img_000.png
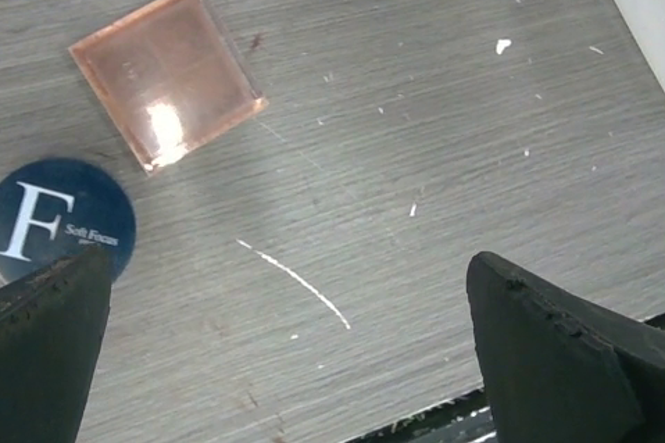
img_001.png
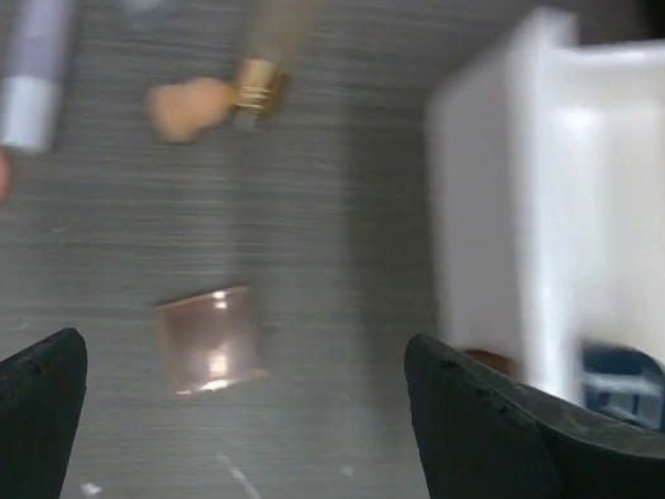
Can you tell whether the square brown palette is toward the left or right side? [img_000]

left

